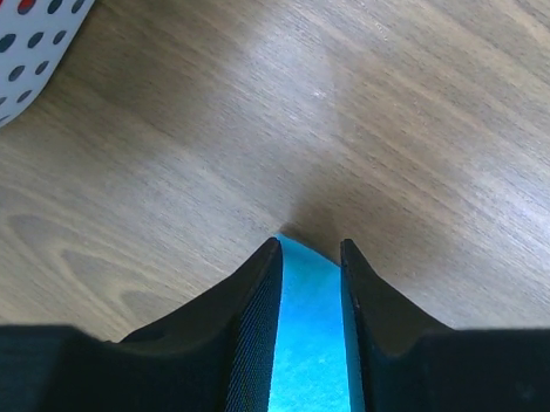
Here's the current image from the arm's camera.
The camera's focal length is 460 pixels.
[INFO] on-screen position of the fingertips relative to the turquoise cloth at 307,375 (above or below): above
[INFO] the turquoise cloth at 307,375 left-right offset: left: 0.1 cm
